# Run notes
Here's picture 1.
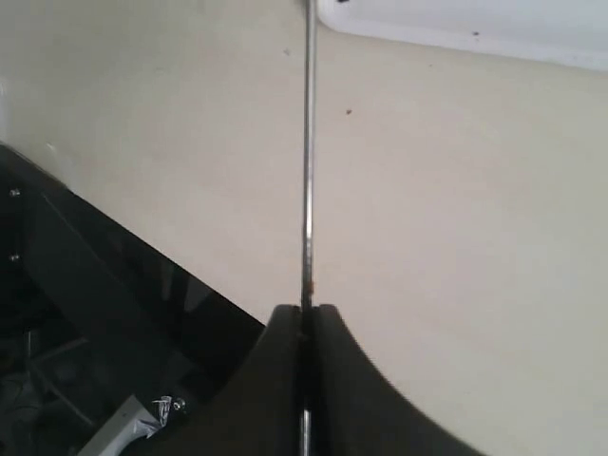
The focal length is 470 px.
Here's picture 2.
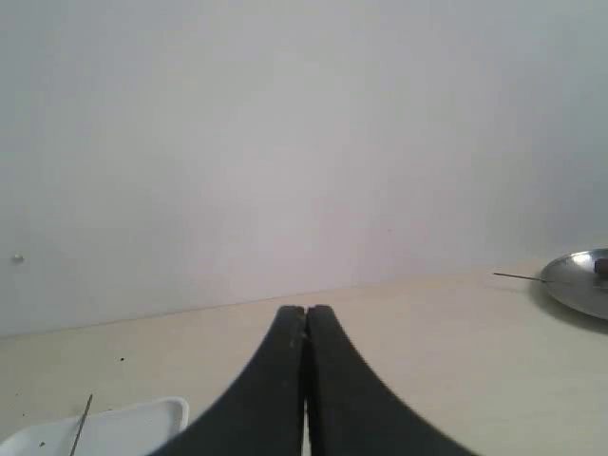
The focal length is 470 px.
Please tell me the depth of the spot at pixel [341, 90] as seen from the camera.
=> around 0.585m
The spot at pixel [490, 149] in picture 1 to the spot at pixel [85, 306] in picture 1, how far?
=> around 0.425m
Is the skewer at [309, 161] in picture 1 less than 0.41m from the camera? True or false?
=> true
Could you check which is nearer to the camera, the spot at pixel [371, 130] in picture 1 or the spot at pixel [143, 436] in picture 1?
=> the spot at pixel [371, 130] in picture 1
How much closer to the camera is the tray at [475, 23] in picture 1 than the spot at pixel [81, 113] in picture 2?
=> 0.380m
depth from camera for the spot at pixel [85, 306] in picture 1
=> around 0.485m
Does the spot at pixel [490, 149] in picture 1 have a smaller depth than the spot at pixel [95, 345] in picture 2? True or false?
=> true
